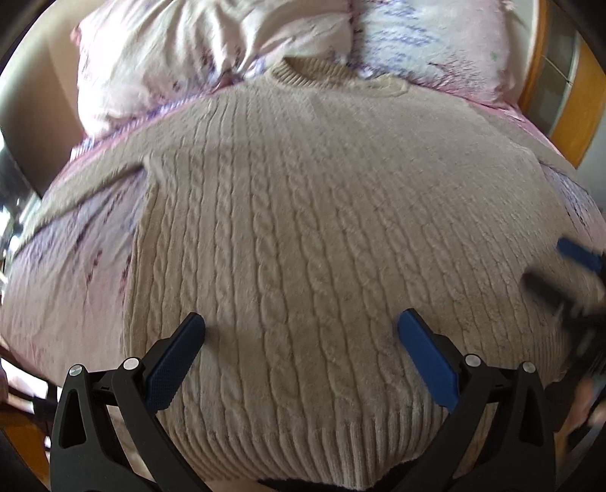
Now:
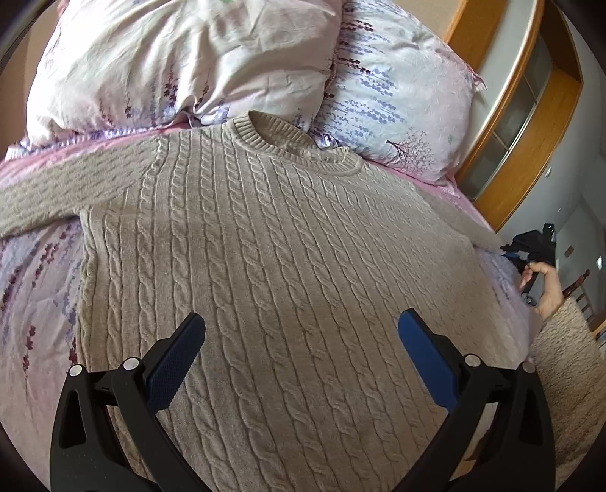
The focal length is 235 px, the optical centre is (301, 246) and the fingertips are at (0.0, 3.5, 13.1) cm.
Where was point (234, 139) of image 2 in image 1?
[277, 83]
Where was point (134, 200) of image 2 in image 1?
[190, 141]
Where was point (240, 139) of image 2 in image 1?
[282, 82]
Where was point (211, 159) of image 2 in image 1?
[256, 102]
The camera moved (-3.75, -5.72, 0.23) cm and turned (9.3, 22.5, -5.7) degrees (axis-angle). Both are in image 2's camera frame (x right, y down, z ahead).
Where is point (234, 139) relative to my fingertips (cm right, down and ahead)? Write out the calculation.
Same point in image 1: (277, 83)
Lens distortion: too large to triangulate
Estimated depth ≈ 29.0 cm
Right of the camera ≈ -9.3 cm
Down from the camera ≈ -14.7 cm
From the fingertips = (right, down, depth) − fingertips = (-9.3, -14.7, 29.0) − (0.0, 3.5, 13.1) = (-9.3, -18.2, 15.9) cm
If I closed now, would that point be between the fingertips? no
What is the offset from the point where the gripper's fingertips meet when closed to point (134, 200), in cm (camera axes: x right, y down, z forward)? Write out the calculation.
Same point in image 1: (190, 141)
Lens distortion: too large to triangulate
Estimated depth ≈ 17.4 cm
Right of the camera ≈ -15.5 cm
Down from the camera ≈ -4.3 cm
From the fingertips = (right, down, depth) − fingertips = (-15.5, -4.3, 17.4) − (0.0, 3.5, 13.1) = (-15.5, -7.8, 4.3) cm
If I closed now, would that point be between the fingertips? no
